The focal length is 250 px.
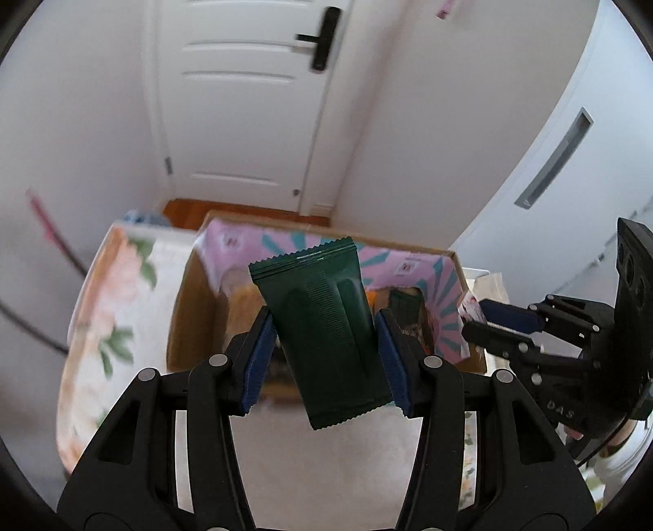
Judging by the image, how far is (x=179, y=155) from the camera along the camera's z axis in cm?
103.5

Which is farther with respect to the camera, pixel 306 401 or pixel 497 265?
pixel 497 265

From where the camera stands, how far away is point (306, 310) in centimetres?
11.2

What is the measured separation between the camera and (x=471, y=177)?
32.7cm

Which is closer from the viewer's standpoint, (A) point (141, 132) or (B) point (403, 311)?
(B) point (403, 311)

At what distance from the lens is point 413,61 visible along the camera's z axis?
52.0cm

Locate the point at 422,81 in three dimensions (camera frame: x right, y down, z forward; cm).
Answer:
(23.3, -40.9, 48.0)

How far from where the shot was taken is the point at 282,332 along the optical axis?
4.38 inches

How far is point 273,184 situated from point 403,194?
839 mm

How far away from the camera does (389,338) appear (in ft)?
0.305

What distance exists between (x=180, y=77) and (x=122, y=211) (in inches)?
24.40

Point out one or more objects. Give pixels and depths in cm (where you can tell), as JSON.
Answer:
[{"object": "floral cloth", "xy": [110, 310]}, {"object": "dark green snack packet", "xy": [322, 326], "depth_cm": 11.1}, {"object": "cardboard box", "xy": [192, 302], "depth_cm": 22.6}, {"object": "white door", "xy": [245, 102], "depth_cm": 86.5}]

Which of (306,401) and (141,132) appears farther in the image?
(141,132)

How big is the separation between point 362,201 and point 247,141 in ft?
1.954

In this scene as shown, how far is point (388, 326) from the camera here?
0.100 metres

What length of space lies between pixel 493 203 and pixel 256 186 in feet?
3.822

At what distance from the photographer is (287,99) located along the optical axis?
2.856 ft

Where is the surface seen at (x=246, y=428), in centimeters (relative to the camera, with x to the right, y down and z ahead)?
(-8.9, 19.8, 21.5)
